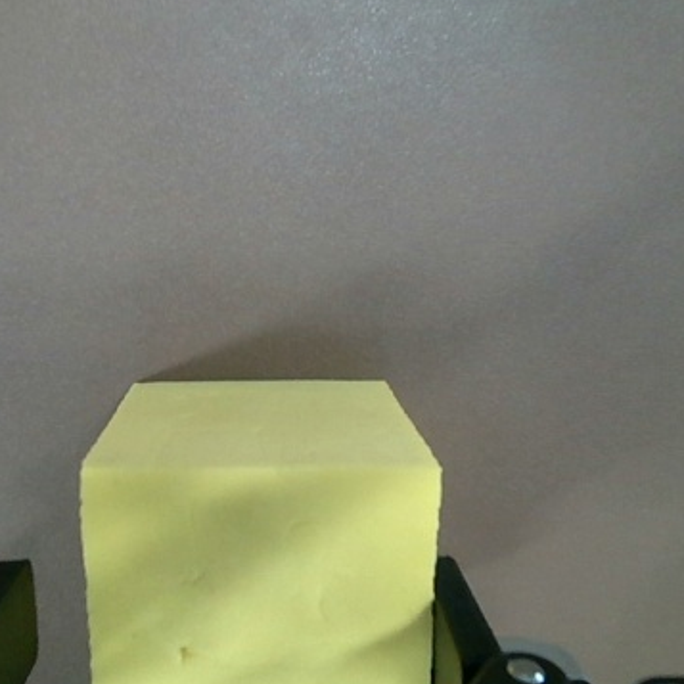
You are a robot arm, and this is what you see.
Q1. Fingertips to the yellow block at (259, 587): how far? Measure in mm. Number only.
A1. 39

